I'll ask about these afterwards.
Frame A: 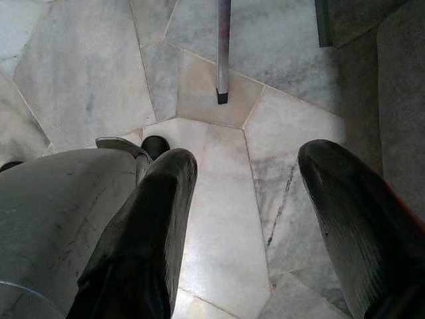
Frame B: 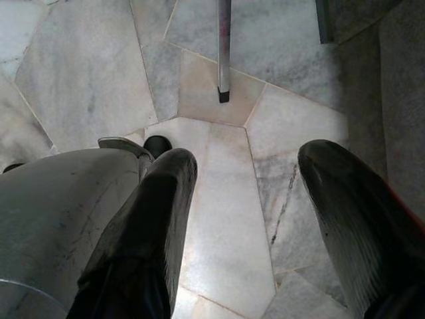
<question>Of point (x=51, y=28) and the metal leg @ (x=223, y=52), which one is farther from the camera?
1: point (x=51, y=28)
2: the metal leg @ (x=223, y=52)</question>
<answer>1</answer>
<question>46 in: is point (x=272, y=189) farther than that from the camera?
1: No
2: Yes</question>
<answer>1</answer>
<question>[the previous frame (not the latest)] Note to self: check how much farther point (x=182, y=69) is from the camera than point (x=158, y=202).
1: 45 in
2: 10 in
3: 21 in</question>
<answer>3</answer>
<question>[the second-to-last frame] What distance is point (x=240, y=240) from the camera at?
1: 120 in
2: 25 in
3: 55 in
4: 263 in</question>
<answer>2</answer>
